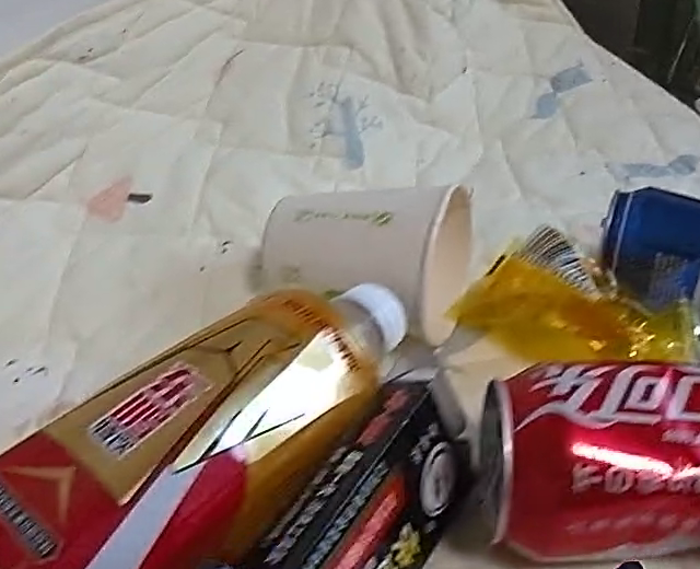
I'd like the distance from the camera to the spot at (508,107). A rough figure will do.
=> Estimated at 50 centimeters.
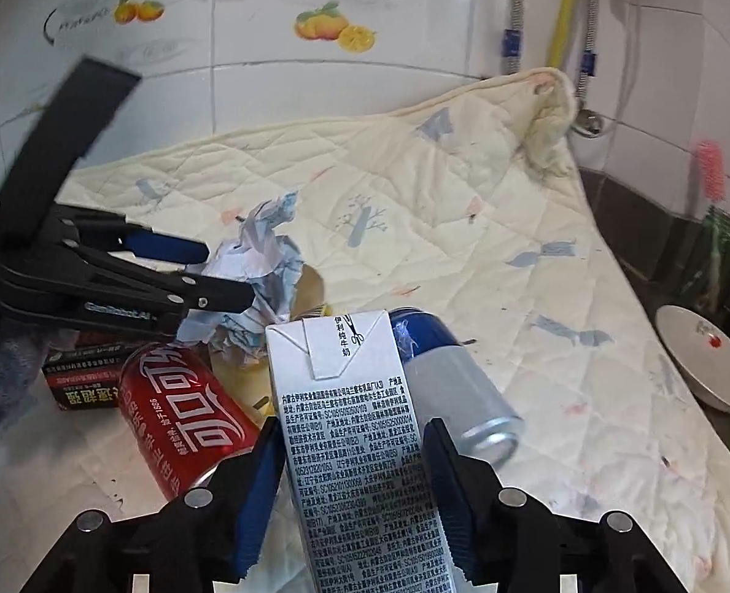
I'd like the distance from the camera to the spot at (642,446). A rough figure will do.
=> Estimated at 22 centimeters.
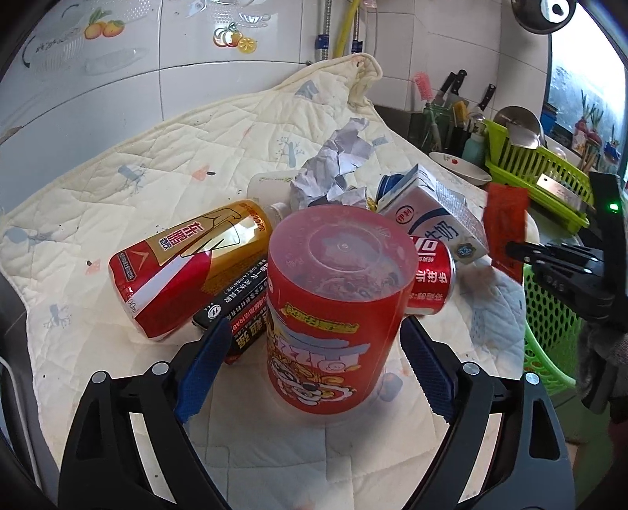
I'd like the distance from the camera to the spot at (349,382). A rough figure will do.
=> Estimated at 10 centimeters.
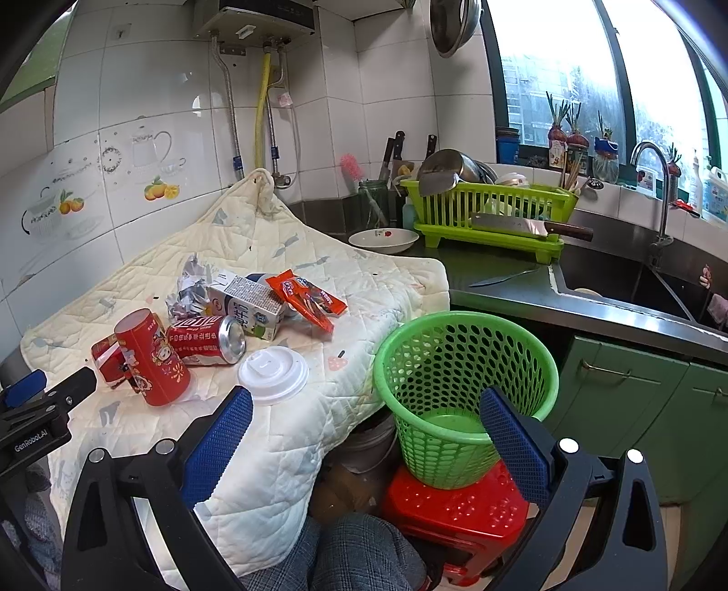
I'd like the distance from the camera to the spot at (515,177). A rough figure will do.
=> Estimated at 63 centimeters.
